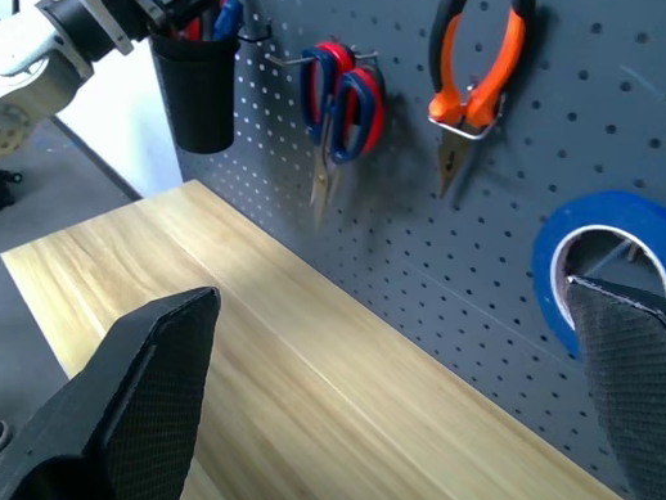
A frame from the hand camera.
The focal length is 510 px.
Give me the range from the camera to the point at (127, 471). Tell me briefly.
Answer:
From the viewpoint of this photo, the point at (127, 471) is 64 mm away.
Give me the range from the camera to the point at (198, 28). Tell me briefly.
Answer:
From the viewpoint of this photo, the point at (198, 28) is 444 mm away.
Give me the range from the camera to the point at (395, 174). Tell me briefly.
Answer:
From the viewpoint of this photo, the point at (395, 174) is 429 mm away.
